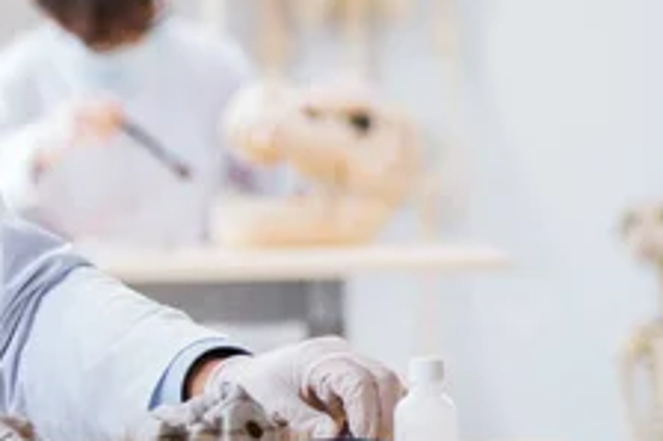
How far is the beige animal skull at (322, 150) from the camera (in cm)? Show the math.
Edge pixels: (226, 109), (423, 163)
Real size ≈ 26.9 cm
Apparent size = √((423 - 226)² + (163 - 109)²) = 204 px
Focal length ≈ 4040 px
Distance from the camera = focal length · real size / apparent size = 4040 · 26.9 / 204 = 532.7 cm
